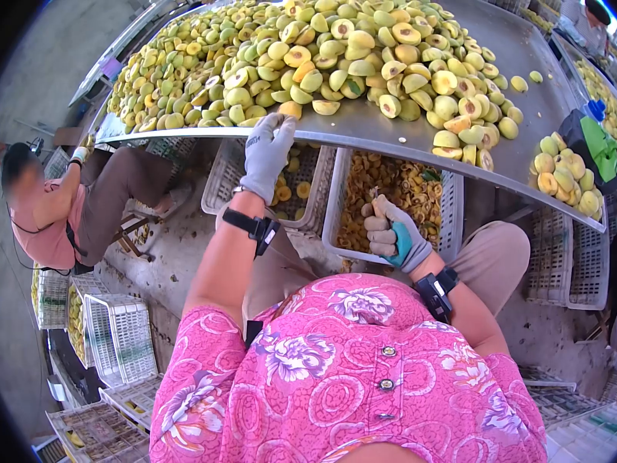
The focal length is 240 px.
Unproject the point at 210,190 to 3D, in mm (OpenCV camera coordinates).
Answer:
(-327, -136, 731)

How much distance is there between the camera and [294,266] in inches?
19.80

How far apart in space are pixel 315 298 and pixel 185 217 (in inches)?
39.15

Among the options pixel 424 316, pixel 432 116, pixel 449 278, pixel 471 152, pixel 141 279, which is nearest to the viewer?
pixel 424 316

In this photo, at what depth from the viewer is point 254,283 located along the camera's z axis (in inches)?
18.71

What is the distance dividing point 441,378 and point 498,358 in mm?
136

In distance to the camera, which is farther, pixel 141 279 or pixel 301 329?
pixel 141 279

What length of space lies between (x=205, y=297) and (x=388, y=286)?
27.3 centimetres

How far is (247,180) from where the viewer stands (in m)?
0.365

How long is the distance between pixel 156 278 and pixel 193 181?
1.826ft

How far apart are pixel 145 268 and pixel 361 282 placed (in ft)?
4.049

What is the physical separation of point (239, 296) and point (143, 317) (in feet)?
3.629

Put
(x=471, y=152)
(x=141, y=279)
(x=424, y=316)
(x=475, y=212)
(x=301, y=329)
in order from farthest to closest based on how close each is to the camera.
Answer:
(x=141, y=279) > (x=475, y=212) > (x=471, y=152) > (x=424, y=316) > (x=301, y=329)

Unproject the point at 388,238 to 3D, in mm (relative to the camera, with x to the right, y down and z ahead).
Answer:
(134, 11, 385)

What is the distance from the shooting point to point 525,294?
67.8 centimetres

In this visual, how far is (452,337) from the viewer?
0.222 meters

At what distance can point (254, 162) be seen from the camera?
371mm

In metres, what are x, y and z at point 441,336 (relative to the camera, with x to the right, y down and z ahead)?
(0.151, 0.122, 0.222)

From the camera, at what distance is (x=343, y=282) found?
0.355 meters

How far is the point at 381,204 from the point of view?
406mm

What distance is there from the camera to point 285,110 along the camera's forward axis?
519 millimetres

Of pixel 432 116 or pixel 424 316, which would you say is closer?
pixel 424 316

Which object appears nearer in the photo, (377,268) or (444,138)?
(444,138)
